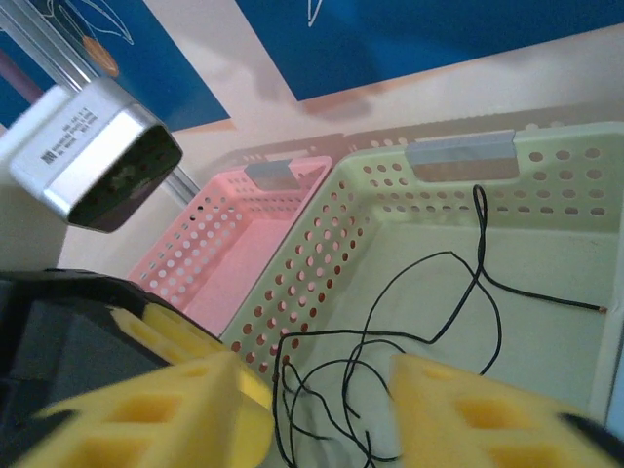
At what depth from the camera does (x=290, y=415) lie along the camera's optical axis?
28.0 centimetres

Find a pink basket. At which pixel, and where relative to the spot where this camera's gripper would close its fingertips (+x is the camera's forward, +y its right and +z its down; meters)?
(245, 264), offset (0.364, -0.079, 0.003)

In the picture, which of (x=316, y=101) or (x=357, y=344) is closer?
(x=357, y=344)

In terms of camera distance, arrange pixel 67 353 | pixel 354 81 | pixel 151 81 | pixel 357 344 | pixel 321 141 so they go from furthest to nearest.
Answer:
1. pixel 151 81
2. pixel 321 141
3. pixel 354 81
4. pixel 357 344
5. pixel 67 353

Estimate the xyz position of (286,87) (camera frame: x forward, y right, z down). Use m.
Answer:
(0.372, -0.023, -0.143)

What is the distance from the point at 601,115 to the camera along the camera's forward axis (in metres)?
0.24

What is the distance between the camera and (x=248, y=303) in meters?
0.28

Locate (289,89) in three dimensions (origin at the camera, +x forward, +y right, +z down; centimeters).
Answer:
(37.2, -2.0, -14.1)

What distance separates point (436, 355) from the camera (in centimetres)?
25.8

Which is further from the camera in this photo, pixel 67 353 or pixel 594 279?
pixel 594 279

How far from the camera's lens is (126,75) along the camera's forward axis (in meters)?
0.53

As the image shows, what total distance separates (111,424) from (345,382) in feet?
0.78

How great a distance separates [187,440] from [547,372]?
22.0 centimetres

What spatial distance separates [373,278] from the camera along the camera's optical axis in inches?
13.12

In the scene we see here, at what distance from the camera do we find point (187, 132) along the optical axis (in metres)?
0.56

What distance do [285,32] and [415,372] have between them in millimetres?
313

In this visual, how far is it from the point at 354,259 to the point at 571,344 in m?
0.18

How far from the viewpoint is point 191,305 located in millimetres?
460
